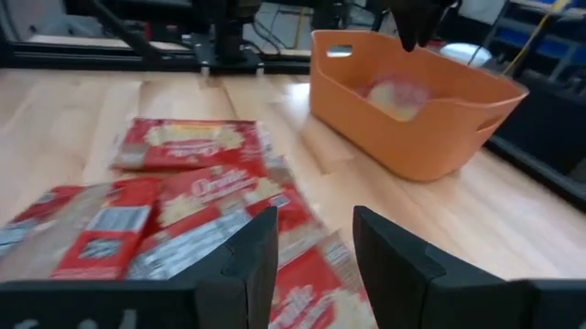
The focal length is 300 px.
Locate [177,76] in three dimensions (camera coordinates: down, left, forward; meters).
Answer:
(-0.160, 0.203, 0.530)

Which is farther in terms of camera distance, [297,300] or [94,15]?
[94,15]

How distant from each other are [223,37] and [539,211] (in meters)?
0.557

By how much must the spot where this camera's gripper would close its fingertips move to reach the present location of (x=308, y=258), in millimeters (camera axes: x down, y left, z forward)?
(56, -3, 130)

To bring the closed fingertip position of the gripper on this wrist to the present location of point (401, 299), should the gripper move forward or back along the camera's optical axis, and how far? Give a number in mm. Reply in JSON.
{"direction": "back", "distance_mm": 39}

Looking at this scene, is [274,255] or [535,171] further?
[535,171]

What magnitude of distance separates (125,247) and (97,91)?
1.091 ft

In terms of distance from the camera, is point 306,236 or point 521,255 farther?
point 521,255

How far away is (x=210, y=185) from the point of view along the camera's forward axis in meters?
0.293

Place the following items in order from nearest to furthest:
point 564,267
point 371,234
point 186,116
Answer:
point 371,234 → point 564,267 → point 186,116

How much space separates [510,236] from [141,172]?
407 mm

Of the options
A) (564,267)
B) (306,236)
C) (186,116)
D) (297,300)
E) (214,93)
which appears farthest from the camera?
(214,93)

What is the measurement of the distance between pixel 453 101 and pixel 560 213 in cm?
23.2

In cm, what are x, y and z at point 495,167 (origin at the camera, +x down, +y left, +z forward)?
(0.3, -31.1, 45.0)

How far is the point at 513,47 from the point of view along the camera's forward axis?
3.458m

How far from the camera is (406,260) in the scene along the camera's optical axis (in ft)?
0.219

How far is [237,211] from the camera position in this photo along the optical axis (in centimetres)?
26.4

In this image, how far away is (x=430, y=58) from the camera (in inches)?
17.90

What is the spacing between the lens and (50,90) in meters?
0.425

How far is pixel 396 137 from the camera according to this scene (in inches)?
14.21

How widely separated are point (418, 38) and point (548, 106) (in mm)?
2066

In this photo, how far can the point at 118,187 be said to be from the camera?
0.266m

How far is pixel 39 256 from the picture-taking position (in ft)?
0.669

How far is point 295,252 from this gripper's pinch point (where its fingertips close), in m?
0.144

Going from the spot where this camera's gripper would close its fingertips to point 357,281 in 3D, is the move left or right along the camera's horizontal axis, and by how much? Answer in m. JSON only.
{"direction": "right", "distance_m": 0.042}

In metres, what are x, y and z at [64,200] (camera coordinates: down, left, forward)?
(0.030, 0.195, 0.254)

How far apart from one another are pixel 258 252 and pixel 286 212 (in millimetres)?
203
